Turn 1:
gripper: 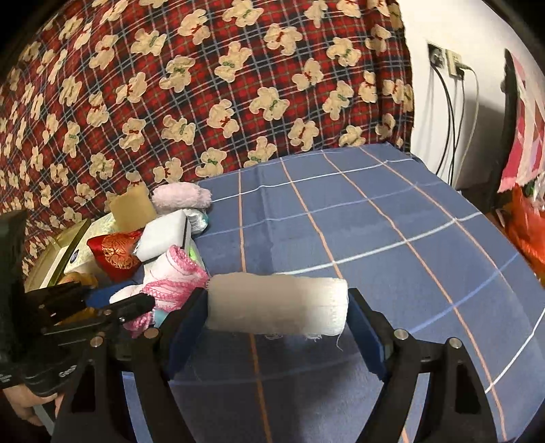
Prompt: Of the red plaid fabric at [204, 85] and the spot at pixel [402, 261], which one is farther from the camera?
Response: the red plaid fabric at [204, 85]

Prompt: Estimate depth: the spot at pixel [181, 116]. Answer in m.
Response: 0.333 m

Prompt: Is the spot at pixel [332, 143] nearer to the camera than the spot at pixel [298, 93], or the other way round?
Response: the spot at pixel [298, 93]

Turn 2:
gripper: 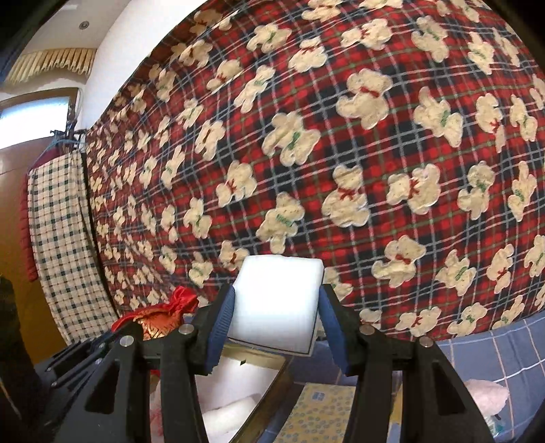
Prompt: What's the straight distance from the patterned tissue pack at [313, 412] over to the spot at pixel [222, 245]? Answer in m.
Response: 0.282 m

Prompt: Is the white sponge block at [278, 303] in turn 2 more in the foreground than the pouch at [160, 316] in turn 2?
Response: yep

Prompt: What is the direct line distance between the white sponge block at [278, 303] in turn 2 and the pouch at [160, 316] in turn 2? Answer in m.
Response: 0.144 m

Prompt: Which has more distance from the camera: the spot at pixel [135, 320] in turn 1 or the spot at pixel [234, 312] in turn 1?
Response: the spot at pixel [135, 320] in turn 1

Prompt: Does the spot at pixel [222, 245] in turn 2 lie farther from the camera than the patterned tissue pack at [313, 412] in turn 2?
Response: yep

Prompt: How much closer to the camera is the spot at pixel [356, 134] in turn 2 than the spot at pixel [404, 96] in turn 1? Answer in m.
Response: 0.114 m

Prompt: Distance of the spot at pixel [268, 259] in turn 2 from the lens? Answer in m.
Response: 0.133 m

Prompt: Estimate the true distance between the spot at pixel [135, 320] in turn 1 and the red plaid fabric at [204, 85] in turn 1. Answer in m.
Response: 0.392 m

